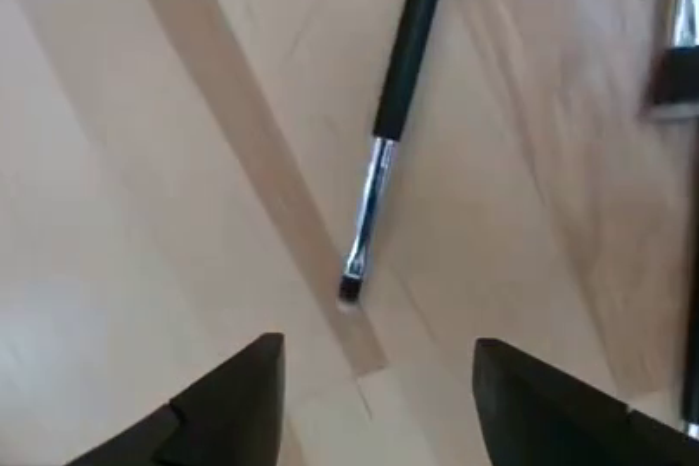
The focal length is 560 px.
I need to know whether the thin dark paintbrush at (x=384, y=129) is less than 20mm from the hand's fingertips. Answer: Nope
